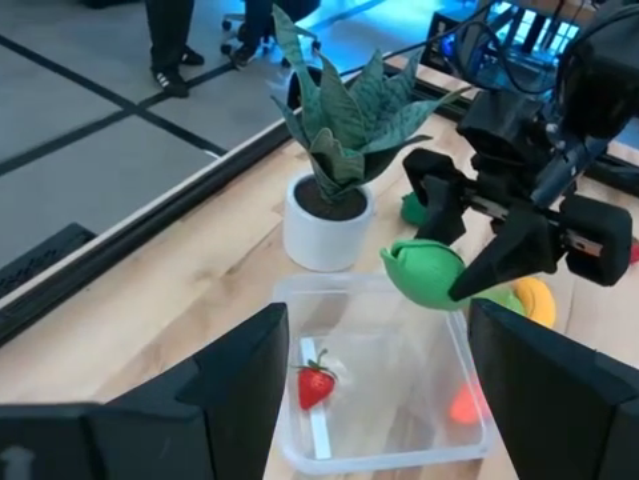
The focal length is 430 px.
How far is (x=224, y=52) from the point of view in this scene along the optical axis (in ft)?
9.274

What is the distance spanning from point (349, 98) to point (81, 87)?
2428 millimetres

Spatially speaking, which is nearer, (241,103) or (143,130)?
(143,130)

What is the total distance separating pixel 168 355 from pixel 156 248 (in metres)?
0.135

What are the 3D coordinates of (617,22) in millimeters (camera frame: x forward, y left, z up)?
(270, -192, 141)

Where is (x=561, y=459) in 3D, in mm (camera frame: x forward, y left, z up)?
(67, -39, -35)

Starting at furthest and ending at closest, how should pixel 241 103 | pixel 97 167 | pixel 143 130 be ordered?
pixel 241 103, pixel 143 130, pixel 97 167

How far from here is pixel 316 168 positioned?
1.389 ft

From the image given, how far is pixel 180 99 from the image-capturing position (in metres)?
2.357

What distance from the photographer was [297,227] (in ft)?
1.513

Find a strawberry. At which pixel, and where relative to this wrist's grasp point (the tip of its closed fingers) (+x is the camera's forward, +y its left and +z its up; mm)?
[316,384], offset (263, 17, -105)

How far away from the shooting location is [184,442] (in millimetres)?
52

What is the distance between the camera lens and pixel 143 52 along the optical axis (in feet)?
8.747

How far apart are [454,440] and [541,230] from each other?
0.662 ft

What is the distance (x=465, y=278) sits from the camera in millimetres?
296

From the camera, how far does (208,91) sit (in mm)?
2457

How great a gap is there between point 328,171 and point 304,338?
164 mm

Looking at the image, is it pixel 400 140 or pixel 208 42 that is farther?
pixel 208 42
